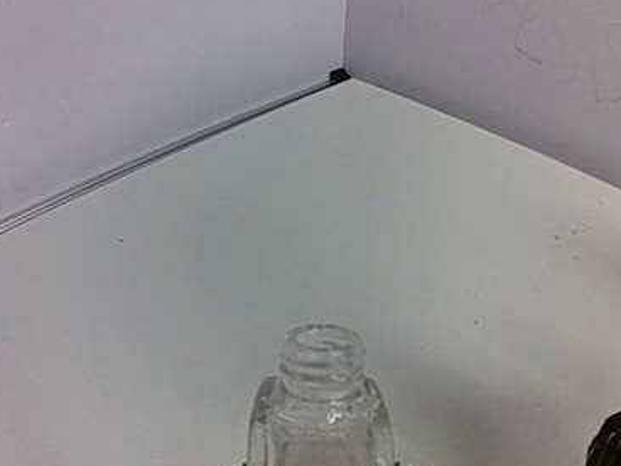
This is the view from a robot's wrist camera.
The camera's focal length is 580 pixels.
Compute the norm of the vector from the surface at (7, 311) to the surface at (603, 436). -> 45.4 cm.
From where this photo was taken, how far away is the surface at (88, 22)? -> 55.9 cm.
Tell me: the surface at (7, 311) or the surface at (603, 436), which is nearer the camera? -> The surface at (603, 436).
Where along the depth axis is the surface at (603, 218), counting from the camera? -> 58.2 cm.
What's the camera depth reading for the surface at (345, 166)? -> 65.3 cm.
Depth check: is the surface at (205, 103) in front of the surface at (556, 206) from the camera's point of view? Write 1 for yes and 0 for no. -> 0
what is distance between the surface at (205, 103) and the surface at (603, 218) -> 51.4 cm.
